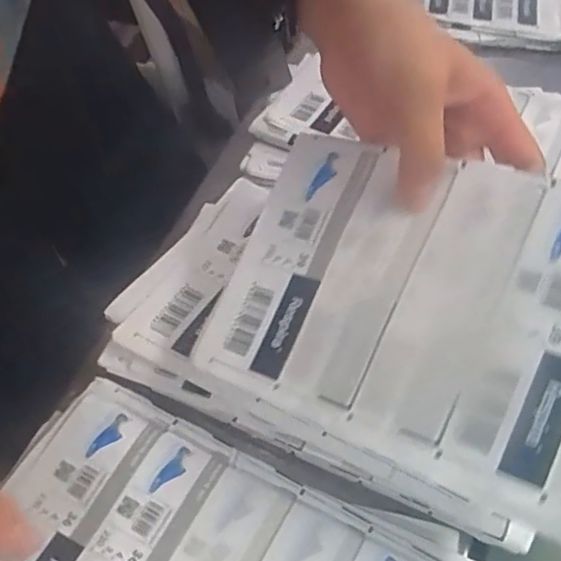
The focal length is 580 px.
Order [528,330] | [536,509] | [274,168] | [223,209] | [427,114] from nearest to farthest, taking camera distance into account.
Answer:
[536,509] → [528,330] → [427,114] → [223,209] → [274,168]

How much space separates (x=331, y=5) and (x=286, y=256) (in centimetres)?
11.7

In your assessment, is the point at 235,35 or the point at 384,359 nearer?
the point at 384,359

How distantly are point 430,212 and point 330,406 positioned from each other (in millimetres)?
103

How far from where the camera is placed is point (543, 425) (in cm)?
21.1

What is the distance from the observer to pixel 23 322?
46.7 centimetres

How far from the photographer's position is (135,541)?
1.006ft

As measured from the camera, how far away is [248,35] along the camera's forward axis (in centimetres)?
32.6

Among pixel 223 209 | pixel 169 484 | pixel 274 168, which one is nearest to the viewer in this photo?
pixel 169 484

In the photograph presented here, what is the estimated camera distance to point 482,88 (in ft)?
0.868

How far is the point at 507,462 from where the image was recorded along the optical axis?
20.9 centimetres

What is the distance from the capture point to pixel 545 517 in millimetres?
197

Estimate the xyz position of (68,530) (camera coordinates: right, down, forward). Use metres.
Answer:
(-0.112, 0.135, 0.315)

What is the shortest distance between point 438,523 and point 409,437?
108mm

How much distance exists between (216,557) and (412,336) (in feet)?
0.525

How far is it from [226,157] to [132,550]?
0.308 metres

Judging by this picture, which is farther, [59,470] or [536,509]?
[59,470]

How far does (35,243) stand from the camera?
480mm

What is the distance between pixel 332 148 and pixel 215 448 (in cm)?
18.0

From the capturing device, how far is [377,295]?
0.871 feet

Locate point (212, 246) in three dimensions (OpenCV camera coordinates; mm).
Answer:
(-43, -21, 399)

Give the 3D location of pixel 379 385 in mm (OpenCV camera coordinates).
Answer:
(44, 46, 248)

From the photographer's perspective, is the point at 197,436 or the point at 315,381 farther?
the point at 197,436
